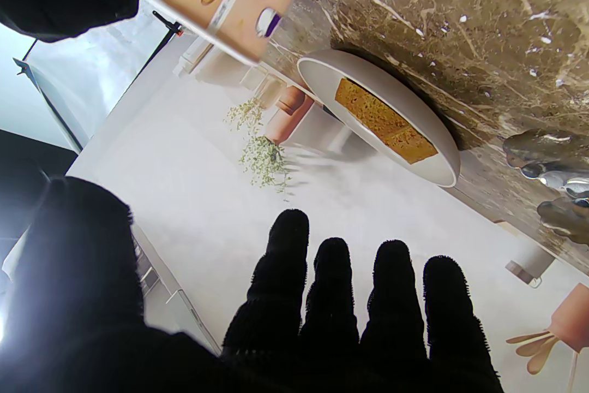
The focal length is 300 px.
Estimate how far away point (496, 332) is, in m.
0.54
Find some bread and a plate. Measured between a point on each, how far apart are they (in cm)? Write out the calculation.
Bread: at (369, 109), depth ≈ 32.4 cm
Plate: at (330, 64), depth ≈ 28.5 cm
Difference in the image plane ≈ 5.4 cm
Depth difference = 32.4 - 28.5 = 3.9 cm
Total distance = √(difference in the image plane² + depth difference²) = √(5.4² + 3.9²) = 6.7 cm
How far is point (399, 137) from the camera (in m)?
0.28
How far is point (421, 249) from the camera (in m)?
0.63
